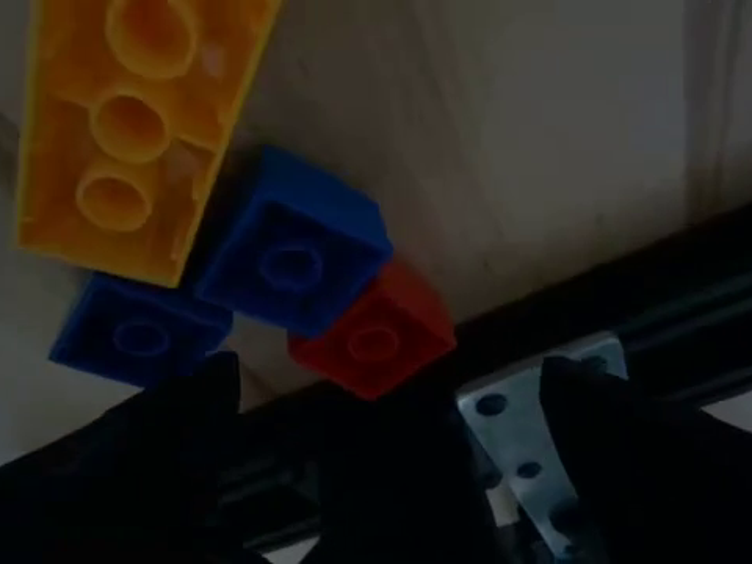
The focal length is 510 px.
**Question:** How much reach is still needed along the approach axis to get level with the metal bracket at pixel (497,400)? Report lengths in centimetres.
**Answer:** 4.0

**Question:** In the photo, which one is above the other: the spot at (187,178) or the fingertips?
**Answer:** the spot at (187,178)

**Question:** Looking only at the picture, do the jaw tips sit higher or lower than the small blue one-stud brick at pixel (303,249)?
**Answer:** lower

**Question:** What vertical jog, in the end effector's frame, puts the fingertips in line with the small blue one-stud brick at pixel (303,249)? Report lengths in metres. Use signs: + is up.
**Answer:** 0.025

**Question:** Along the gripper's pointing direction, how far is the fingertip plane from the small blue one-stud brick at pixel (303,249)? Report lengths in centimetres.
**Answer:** 0.8

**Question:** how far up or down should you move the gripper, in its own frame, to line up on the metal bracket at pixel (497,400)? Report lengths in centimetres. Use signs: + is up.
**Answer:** -3.4

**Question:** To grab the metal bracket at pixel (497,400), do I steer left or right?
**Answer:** right

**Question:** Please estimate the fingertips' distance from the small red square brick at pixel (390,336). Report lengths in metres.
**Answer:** 0.022

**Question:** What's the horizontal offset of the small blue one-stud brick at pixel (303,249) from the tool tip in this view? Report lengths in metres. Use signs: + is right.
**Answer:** -0.020

